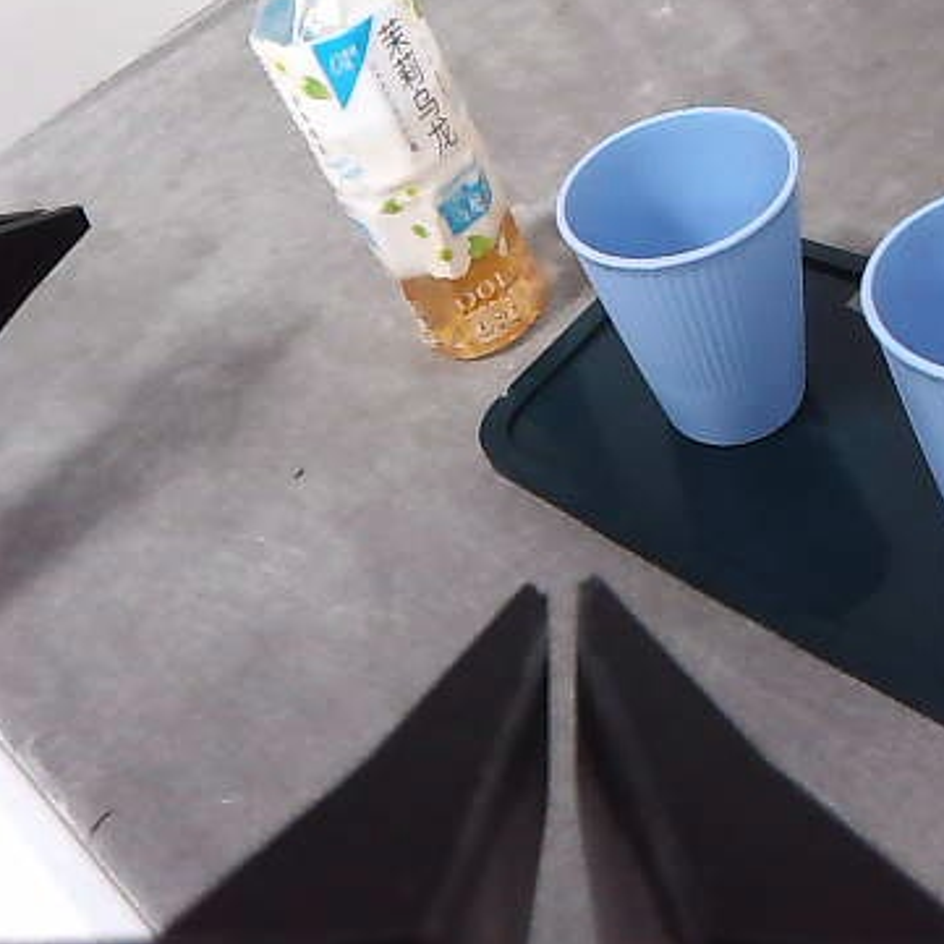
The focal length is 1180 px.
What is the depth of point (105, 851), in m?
0.401
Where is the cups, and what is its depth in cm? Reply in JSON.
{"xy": [686, 273], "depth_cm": 36.3}
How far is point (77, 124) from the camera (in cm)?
82.4
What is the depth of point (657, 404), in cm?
45.8
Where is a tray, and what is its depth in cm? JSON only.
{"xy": [848, 553], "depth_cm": 38.5}
